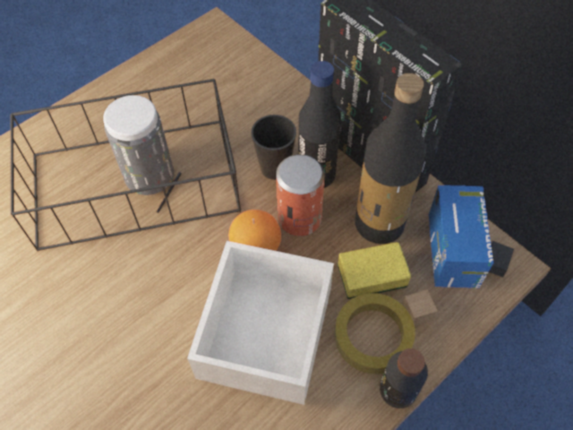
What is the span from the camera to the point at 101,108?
3.630ft

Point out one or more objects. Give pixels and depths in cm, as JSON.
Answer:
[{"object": "bin", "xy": [262, 322], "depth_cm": 89.3}]

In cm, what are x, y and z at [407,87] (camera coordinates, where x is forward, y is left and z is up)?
(72.2, -13.6, 14.3)

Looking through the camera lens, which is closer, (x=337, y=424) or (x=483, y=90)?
(x=337, y=424)

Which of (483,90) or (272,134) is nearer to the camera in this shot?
(272,134)

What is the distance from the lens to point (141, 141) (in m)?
0.900

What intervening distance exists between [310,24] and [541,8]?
124.1 cm

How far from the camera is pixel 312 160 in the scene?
89.2 cm

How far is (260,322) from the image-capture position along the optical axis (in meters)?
0.894

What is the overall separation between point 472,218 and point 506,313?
0.468 feet

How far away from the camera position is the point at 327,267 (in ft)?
2.801

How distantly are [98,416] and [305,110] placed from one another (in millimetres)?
488

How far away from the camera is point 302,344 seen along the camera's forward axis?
2.874 ft

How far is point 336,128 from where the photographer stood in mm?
904

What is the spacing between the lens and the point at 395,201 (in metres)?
0.862

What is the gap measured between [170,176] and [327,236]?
26.2cm

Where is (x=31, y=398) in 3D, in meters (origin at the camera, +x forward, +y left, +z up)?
(0.844, 0.333, -0.239)

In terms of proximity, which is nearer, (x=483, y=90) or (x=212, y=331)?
(x=212, y=331)
